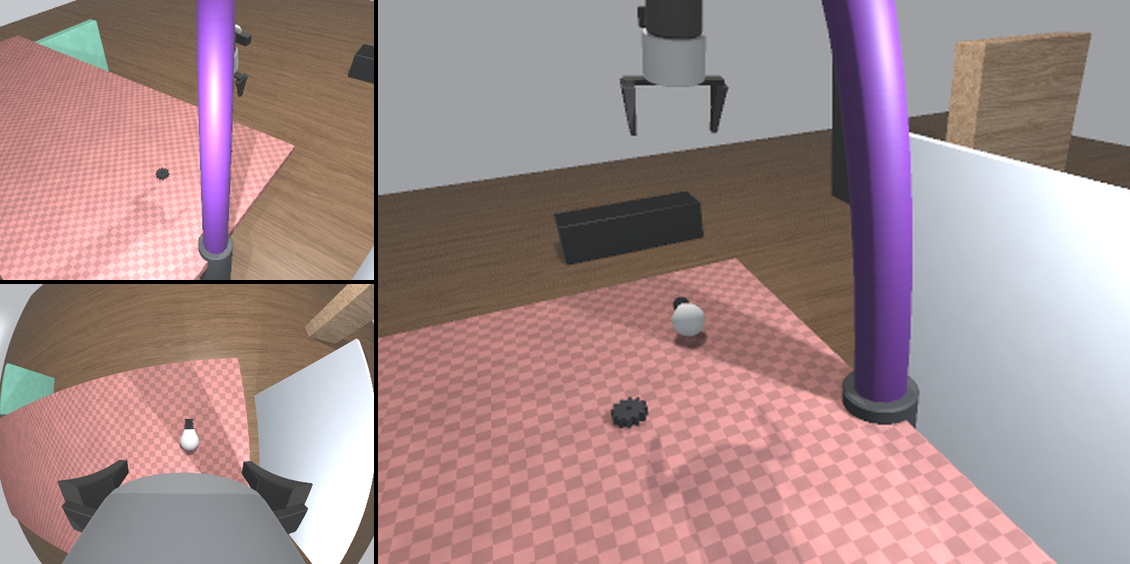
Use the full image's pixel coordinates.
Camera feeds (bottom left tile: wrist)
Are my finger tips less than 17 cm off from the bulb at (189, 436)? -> No
